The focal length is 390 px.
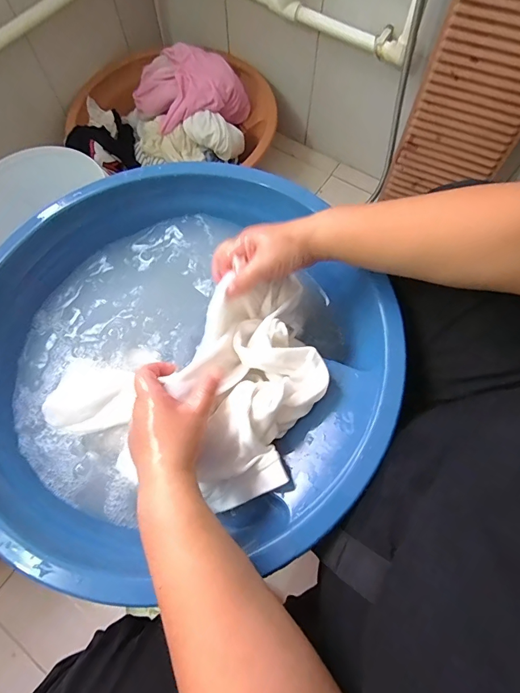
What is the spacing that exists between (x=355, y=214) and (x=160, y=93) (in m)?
0.75

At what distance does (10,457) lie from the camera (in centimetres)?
41.7

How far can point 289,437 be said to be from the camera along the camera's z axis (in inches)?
15.52

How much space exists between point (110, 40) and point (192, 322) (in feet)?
3.10

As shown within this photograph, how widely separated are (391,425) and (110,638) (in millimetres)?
307

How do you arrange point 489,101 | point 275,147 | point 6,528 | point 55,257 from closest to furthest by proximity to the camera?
point 6,528 → point 55,257 → point 489,101 → point 275,147

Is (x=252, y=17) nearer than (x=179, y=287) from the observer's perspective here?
No

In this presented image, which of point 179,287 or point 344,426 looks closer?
point 344,426

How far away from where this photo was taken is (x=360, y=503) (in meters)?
0.35

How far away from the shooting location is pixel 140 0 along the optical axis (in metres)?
0.98

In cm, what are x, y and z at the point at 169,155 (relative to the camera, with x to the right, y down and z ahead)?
(-20.6, -43.6, 88.5)

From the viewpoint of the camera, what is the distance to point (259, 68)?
1.00 m

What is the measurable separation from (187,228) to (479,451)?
0.44 metres

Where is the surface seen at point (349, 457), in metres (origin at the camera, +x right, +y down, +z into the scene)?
(0.084, 0.104, 0.363)

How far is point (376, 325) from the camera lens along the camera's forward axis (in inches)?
16.48

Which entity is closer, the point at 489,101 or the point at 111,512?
the point at 111,512

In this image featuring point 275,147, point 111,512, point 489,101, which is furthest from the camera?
point 275,147

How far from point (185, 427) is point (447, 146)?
75.3 cm

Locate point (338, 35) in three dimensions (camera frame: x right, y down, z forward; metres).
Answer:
(0.157, -0.622, 0.776)

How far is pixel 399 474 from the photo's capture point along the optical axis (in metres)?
0.33

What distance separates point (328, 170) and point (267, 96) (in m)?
0.24

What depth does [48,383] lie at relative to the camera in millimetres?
468

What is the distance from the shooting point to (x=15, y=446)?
0.43 metres
